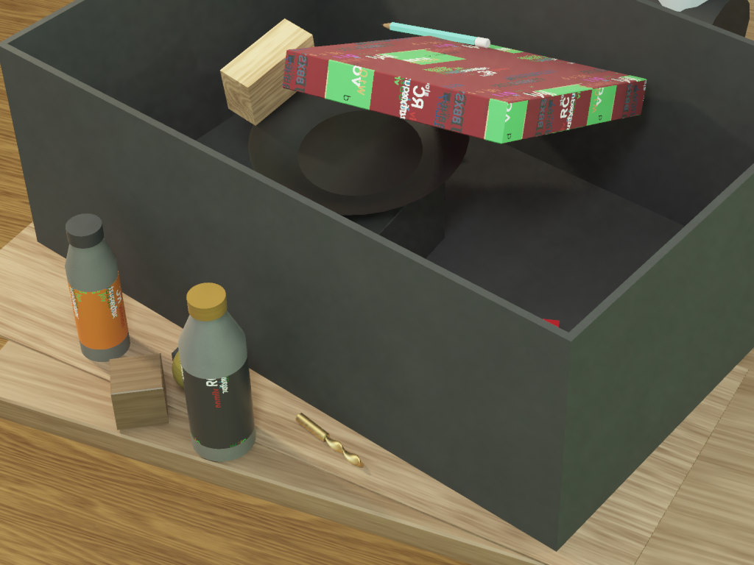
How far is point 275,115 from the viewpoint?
152.1 cm

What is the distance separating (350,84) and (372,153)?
154mm

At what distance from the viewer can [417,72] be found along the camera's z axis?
135.2 centimetres

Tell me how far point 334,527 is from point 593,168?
30.46 inches

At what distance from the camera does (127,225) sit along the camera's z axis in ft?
4.737

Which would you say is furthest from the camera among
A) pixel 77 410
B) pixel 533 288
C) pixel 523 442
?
pixel 533 288

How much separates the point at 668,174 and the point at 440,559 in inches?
30.64

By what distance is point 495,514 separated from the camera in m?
1.301

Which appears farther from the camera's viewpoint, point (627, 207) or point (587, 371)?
point (627, 207)

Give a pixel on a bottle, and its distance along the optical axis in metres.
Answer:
(95, 290), 1.392 metres

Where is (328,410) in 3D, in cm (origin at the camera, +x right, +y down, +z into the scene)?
(-4.1, 10.7, 138.5)

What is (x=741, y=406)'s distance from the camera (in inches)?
54.62

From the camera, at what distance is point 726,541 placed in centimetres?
127.8

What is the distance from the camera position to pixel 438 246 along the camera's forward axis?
154.7cm

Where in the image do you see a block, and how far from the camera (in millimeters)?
[138,391], 1357 millimeters

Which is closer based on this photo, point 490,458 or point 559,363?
point 559,363

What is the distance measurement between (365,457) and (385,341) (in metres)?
0.124

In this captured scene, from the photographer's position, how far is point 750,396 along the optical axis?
4.581 feet

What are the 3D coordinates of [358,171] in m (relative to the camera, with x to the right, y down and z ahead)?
(-0.016, -0.099, 1.481)
